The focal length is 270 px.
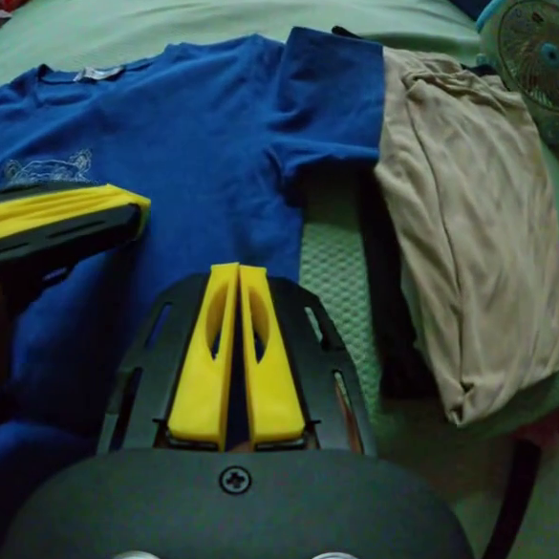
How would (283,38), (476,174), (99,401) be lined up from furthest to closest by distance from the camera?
1. (283,38)
2. (476,174)
3. (99,401)

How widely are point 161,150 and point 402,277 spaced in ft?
0.813

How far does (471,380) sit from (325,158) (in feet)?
0.667

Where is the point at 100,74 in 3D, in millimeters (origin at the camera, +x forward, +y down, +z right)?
(251, -287, -237)

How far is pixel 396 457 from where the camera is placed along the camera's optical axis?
0.711 feet

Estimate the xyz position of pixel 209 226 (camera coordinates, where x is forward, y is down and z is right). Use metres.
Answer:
(0.215, -0.044, -0.057)

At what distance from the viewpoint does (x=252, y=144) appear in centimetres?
23.4

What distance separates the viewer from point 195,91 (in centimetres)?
24.1

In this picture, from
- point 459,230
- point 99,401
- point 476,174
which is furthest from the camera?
point 476,174

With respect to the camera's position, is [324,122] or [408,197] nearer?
[408,197]

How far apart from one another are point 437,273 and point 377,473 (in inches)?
6.72

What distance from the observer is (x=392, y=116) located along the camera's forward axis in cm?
22.7

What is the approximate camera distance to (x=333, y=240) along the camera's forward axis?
0.228 m

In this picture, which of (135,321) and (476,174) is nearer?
(135,321)

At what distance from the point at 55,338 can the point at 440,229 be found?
32.4 centimetres

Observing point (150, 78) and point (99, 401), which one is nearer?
point (99, 401)

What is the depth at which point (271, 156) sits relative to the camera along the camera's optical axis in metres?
0.230

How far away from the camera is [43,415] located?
0.153 meters

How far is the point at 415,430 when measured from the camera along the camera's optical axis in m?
0.208

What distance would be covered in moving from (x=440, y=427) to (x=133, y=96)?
1.547 feet

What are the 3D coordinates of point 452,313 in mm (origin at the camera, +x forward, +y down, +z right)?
(177, 25, 128)

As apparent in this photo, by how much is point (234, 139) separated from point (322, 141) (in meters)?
0.084

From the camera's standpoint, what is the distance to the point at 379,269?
21.7 centimetres
